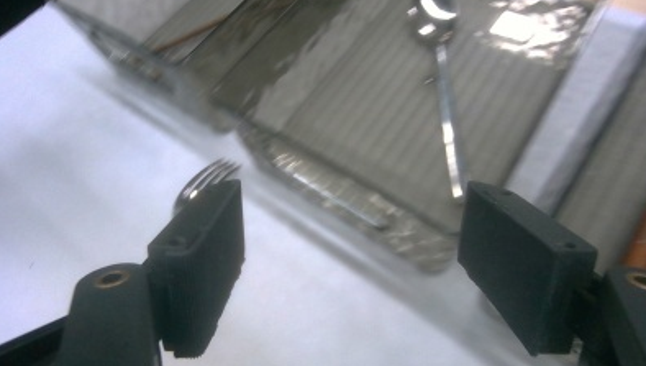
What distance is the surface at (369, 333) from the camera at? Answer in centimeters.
About 20.3 centimeters
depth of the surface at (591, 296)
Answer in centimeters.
About 6.6 centimeters
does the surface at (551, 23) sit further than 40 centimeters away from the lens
No
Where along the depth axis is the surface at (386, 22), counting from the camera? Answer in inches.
About 12.0 inches
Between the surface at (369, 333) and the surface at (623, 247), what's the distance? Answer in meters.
About 0.153 meters
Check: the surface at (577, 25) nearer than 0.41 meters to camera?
Yes
